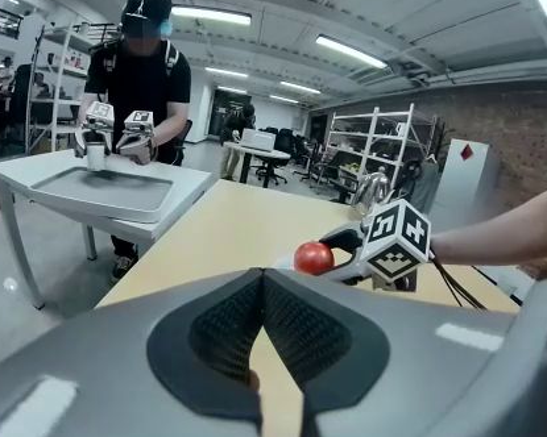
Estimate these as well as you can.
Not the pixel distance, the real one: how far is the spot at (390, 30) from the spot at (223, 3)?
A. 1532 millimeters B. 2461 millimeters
B
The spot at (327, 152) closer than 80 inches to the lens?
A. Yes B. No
B
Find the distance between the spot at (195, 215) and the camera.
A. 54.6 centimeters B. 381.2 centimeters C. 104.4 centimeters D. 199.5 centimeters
A
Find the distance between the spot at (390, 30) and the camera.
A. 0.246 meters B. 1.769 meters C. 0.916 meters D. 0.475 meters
B
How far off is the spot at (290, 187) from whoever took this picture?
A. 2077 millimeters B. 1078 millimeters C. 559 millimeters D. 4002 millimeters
D
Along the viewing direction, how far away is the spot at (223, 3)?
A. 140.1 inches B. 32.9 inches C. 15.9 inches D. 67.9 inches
D
